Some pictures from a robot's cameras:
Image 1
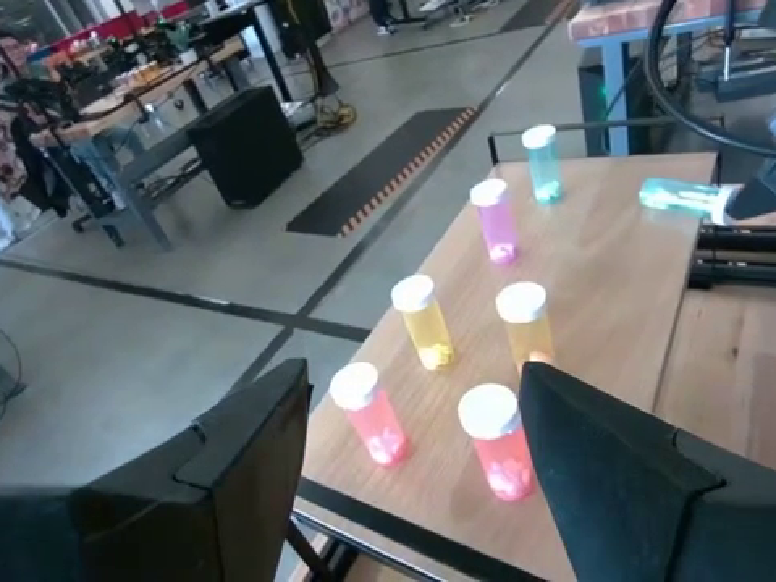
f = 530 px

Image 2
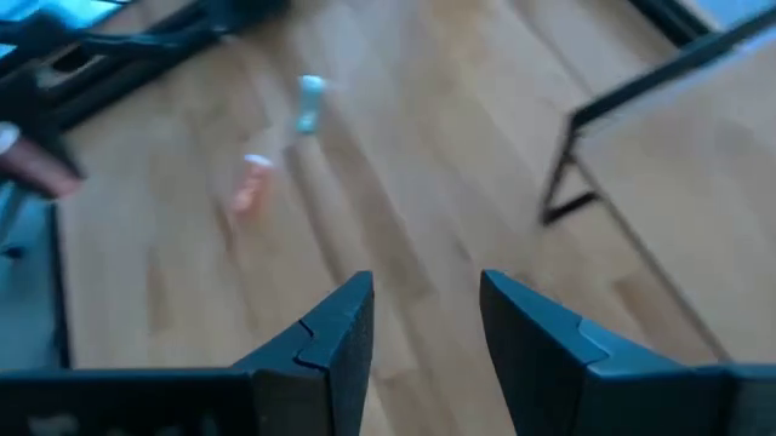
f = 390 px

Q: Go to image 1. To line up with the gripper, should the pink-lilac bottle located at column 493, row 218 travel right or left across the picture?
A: left
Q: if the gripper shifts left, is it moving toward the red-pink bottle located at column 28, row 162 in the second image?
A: yes
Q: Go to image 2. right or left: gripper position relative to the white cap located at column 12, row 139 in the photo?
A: right
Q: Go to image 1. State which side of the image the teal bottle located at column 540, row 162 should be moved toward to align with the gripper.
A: left
